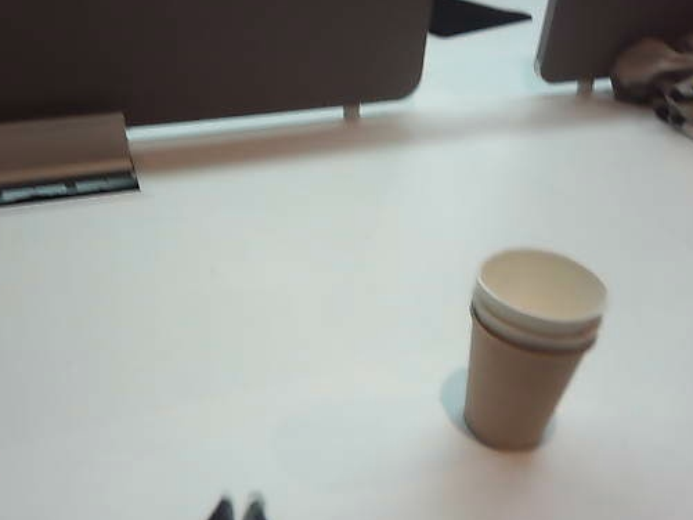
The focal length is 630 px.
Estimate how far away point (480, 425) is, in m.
0.41
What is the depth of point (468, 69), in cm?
107.0
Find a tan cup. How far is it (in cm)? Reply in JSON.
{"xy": [562, 293], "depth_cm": 38.1}
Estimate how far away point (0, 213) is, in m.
0.66
